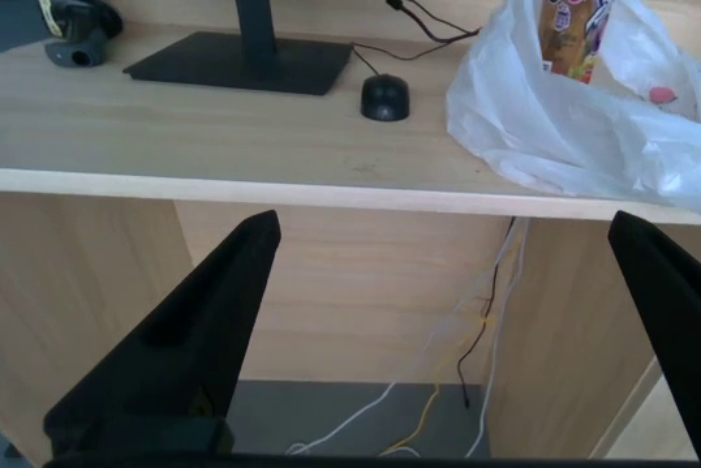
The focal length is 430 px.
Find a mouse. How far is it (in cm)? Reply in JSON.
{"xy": [386, 101], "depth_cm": 43.3}
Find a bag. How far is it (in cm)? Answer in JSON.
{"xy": [577, 140], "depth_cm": 31.1}
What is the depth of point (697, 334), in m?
0.090
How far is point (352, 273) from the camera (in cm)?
99.7
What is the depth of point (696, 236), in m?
0.426
